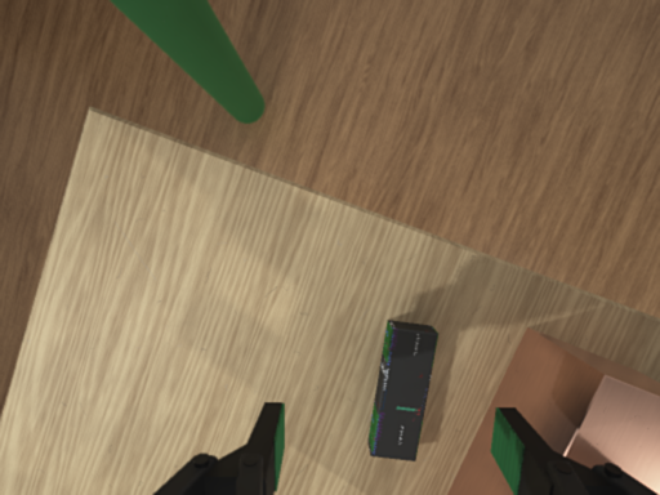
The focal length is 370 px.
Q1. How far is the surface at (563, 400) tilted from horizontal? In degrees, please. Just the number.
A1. 90

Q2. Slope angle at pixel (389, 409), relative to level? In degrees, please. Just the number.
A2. 0

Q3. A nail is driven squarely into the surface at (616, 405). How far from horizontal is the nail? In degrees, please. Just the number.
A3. 90

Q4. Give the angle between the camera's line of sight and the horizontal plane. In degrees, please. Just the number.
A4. 83

